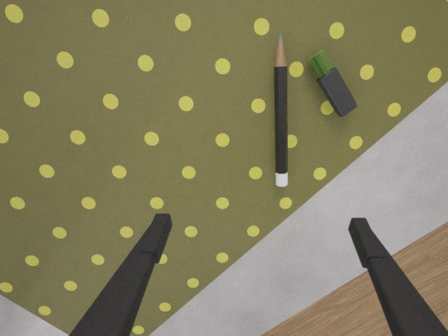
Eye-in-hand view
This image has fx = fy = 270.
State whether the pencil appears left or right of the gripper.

right

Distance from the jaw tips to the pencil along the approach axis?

~9.9cm

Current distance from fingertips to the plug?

~12.0cm

